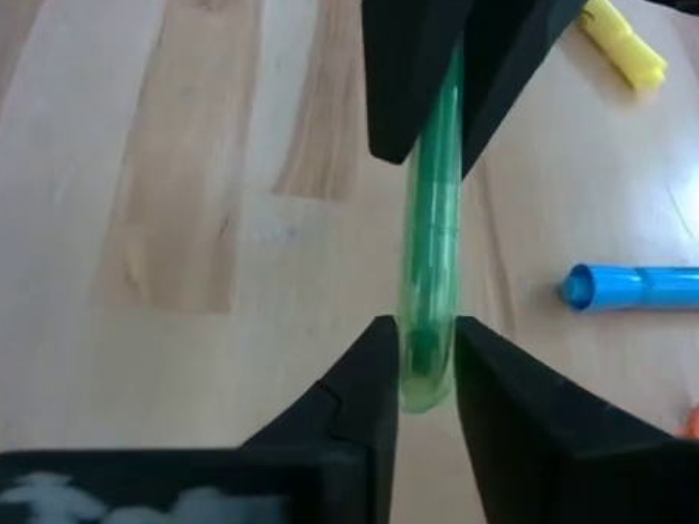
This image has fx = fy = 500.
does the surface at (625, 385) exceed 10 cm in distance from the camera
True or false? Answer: True.
